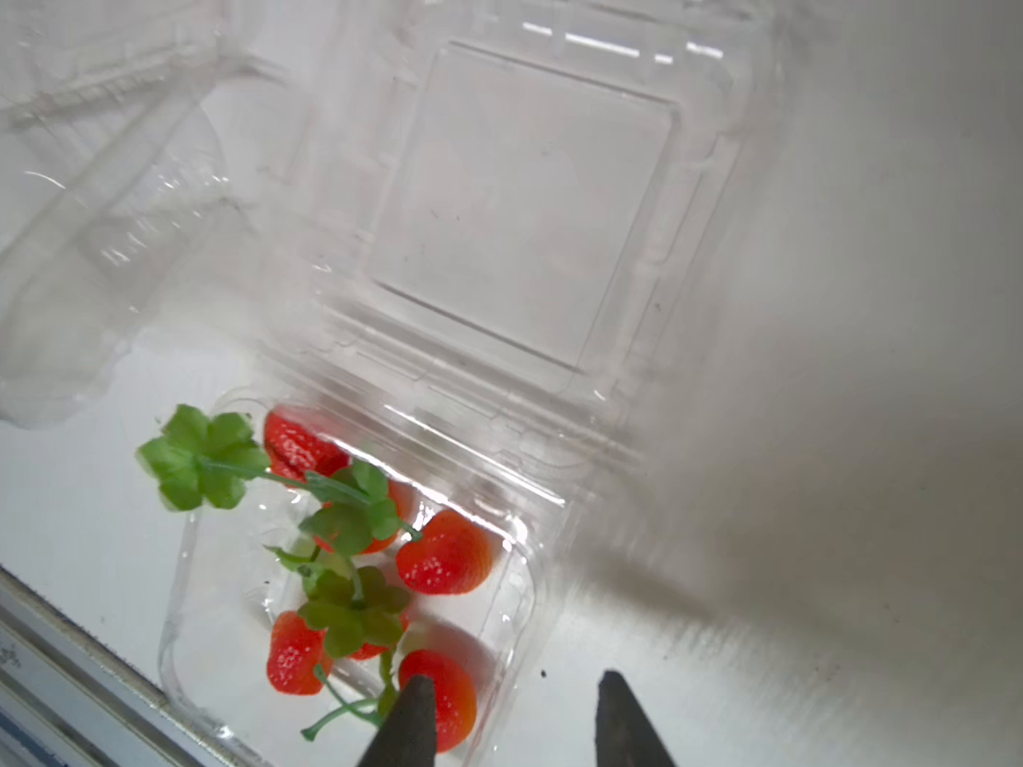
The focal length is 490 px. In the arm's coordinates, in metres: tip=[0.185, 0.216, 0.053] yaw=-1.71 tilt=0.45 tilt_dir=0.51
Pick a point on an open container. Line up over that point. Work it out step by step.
Open container: at (521, 204)
Going straight down, the gripper lands at: (546, 600)
Offset right in the picture ~ -0.007 m
Offset up in the picture ~ 0.102 m
Picture right, in the arm's axes = (cos(yaw), sin(yaw)) = (cos(-1.71), sin(-1.71)) = (-0.139, -0.990)
Picture up, in the arm's axes = (-sin(yaw), cos(yaw)) = (0.990, -0.139)
Move = offset right * picture right + offset up * picture up = -0.007 * (-0.139, -0.990) + 0.102 * (0.990, -0.139) = (0.102, -0.007) m
Target = tip + move = (0.185, 0.216) + (0.102, -0.007) = (0.287, 0.209) m
Length of the move = sqrt(0.102**2 + (-0.007)**2) = 0.102 m
Lined up before the move (within 0.02 m)? 0.102 >= 0.02, so no
